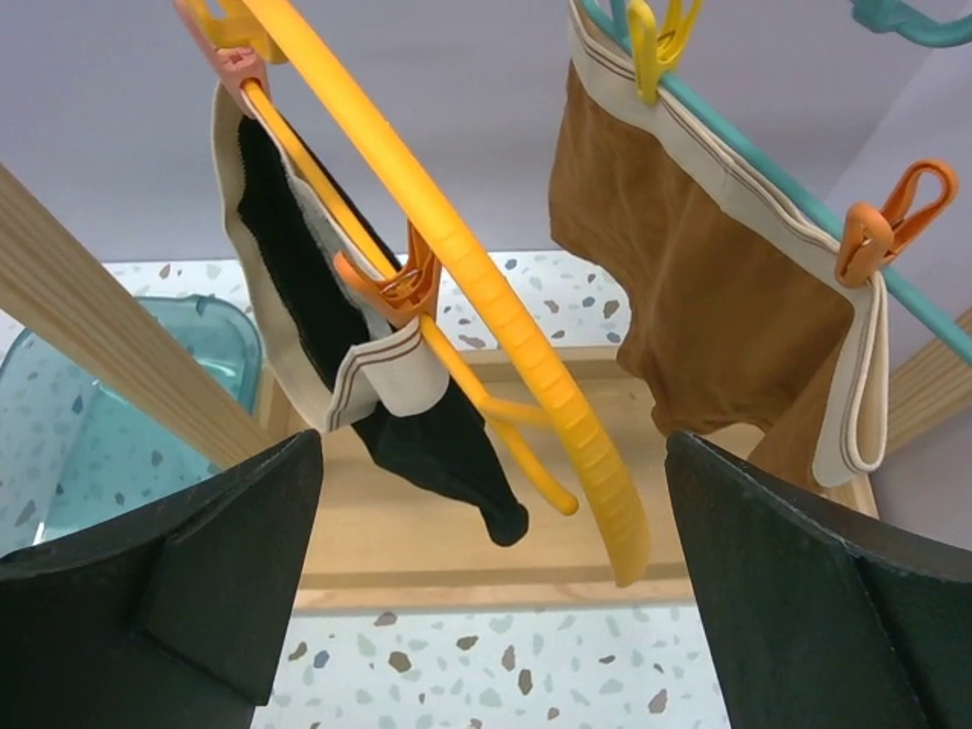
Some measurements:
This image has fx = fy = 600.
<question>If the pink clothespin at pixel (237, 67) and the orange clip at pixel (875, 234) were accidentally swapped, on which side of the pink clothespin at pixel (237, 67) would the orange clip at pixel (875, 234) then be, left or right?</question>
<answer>Left.</answer>
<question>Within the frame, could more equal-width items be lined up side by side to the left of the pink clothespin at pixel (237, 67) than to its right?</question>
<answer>No.</answer>
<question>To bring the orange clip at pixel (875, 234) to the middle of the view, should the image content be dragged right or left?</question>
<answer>Left.</answer>
